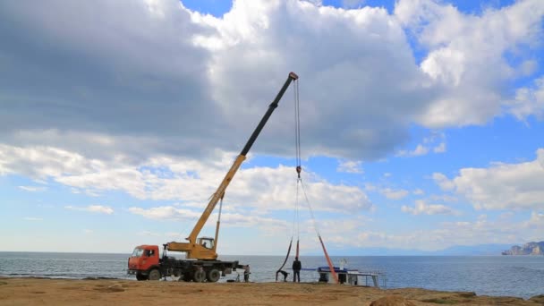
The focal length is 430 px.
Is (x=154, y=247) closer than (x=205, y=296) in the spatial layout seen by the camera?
No

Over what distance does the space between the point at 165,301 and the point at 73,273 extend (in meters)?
65.1

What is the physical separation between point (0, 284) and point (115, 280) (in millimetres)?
8291

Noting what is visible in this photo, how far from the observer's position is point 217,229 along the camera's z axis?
33156mm

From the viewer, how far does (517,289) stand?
59469 millimetres

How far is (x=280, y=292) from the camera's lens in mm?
23391

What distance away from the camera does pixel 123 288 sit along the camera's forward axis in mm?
23328

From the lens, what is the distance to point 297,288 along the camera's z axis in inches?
1036

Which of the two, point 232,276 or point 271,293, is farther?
point 232,276

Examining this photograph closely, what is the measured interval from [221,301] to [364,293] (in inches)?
353

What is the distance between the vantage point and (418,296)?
23.2 m

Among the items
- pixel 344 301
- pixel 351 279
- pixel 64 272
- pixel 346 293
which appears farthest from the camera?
pixel 64 272

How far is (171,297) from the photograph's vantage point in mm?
20047

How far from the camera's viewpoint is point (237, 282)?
105 feet

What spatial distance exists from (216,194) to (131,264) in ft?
26.3

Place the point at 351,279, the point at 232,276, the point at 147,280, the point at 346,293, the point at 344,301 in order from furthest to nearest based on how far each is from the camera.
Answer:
the point at 232,276
the point at 351,279
the point at 147,280
the point at 346,293
the point at 344,301

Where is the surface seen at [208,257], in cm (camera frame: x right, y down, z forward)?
(-479, 792, 3284)

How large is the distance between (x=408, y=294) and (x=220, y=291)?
10435 mm

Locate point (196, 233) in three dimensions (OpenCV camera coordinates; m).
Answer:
(-5.72, 6.06, 32.69)

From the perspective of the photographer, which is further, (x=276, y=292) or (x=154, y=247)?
(x=154, y=247)

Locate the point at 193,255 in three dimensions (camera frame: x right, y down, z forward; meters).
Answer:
(-5.82, 7.61, 32.12)

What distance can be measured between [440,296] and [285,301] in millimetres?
9039

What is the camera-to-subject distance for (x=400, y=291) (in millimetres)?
26203
